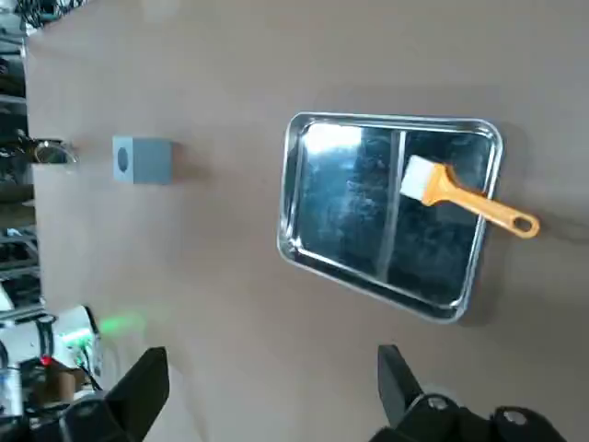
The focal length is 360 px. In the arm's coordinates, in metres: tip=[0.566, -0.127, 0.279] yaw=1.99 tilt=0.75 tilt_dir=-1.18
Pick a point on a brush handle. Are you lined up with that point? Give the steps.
Brush handle: pixel (502, 215)
Going straight down, the gripper lands at: (472, 257)
Offset right in the picture ≈ 0.031 m
Offset up in the picture ≈ 0.044 m
Picture right, in the arm's axes = (cos(yaw), sin(yaw)) = (cos(1.99), sin(1.99)) = (-0.407, 0.913)
Picture up, in the arm's axes = (-sin(yaw), cos(yaw)) = (-0.913, -0.407)
Move = offset right × picture right + offset up × picture up = 0.031 × (-0.407, 0.913) + 0.044 × (-0.913, -0.407) = (-0.053, 0.010) m
New position = tip + move = (0.566, -0.127) + (-0.053, 0.010) = (0.513, -0.117) m
Distance to move = √((-0.053)² + 0.010²) = 0.054 m
Lined up (within 0.02 m)? 0.054 ≥ 0.02, so no
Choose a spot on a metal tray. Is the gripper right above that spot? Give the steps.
Metal tray: pixel (348, 227)
Going straight down, the gripper lands at: (472, 257)
Offset right in the picture ≈ -0.150 m
Offset up in the picture ≈ 0.019 m
Picture right, in the arm's axes = (cos(yaw), sin(yaw)) = (cos(1.99), sin(1.99)) = (-0.407, 0.913)
Picture up, in the arm's axes = (-sin(yaw), cos(yaw)) = (-0.913, -0.407)
Move = offset right × picture right + offset up × picture up = -0.150 × (-0.407, 0.913) + 0.019 × (-0.913, -0.407) = (0.044, -0.145) m
New position = tip + move = (0.566, -0.127) + (0.044, -0.145) = (0.610, -0.272) m
Distance to move = √(0.044² + (-0.145)²) = 0.152 m
Lined up (within 0.02 m)? 0.152 ≥ 0.02, so no
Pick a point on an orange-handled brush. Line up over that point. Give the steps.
Orange-handled brush: pixel (430, 183)
Going straight down, the gripper lands at: (472, 257)
Offset right in the picture ≈ -0.043 m
Offset up in the picture ≈ 0.073 m
Picture right, in the arm's axes = (cos(yaw), sin(yaw)) = (cos(1.99), sin(1.99)) = (-0.407, 0.913)
Picture up, in the arm's axes = (-sin(yaw), cos(yaw)) = (-0.913, -0.407)
Move = offset right × picture right + offset up × picture up = -0.043 × (-0.407, 0.913) + 0.073 × (-0.913, -0.407) = (-0.049, -0.069) m
New position = tip + move = (0.566, -0.127) + (-0.049, -0.069) = (0.517, -0.196) m
Distance to move = √((-0.049)² + (-0.069)²) = 0.085 m
Lined up before the move (within 0.02 m)? 0.085 ≥ 0.02, so no
